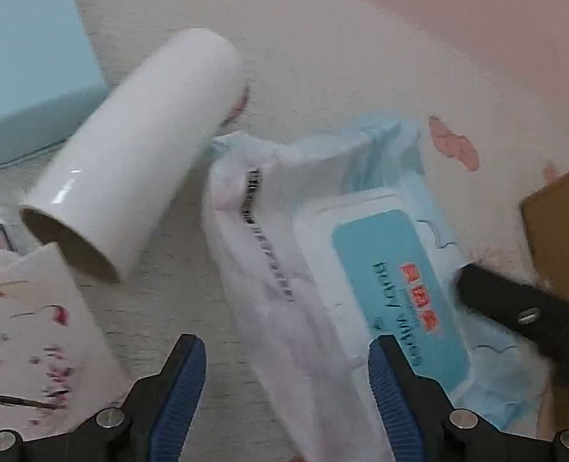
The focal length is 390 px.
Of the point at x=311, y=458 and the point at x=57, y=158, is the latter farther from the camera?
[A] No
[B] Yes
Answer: [A]
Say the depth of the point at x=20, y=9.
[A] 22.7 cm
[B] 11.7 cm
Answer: [B]
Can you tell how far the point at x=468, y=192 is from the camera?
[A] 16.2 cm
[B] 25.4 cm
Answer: [B]
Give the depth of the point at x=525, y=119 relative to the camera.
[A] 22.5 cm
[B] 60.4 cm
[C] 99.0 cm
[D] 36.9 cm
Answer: [D]
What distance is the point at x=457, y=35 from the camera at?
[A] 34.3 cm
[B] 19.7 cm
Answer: [A]
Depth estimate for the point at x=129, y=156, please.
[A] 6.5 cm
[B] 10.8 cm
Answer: [B]
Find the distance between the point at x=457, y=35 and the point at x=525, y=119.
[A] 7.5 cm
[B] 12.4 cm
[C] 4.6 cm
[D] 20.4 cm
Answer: [B]
